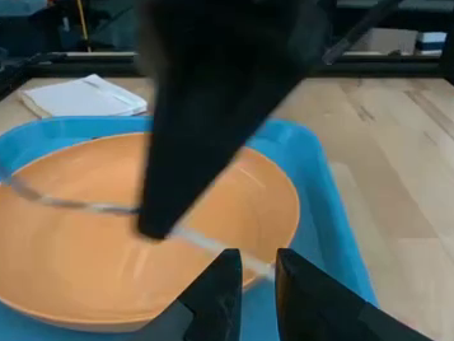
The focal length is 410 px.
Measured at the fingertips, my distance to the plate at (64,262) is 24.3 cm.
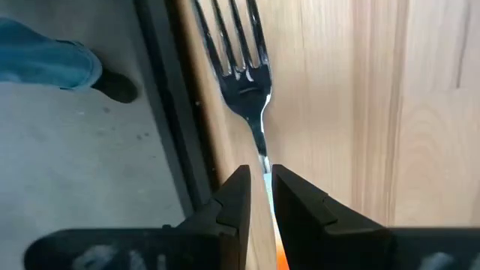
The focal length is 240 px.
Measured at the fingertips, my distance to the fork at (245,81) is 4.7 cm.
